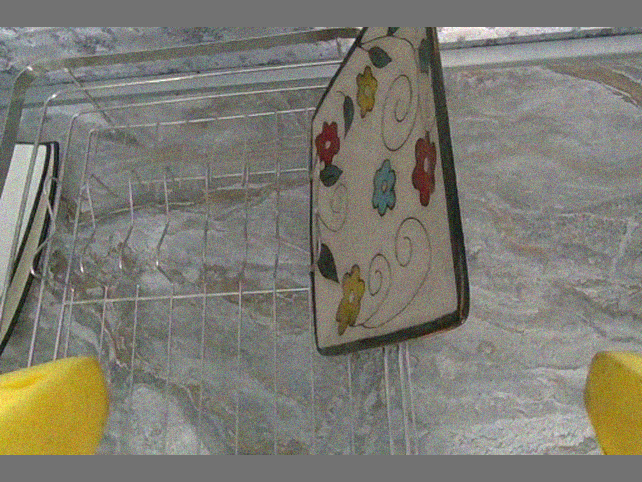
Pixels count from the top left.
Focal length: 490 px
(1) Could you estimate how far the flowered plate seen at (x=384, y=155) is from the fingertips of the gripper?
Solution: From the end effector fingertips to the flowered plate seen at (x=384, y=155) it is 230 mm.
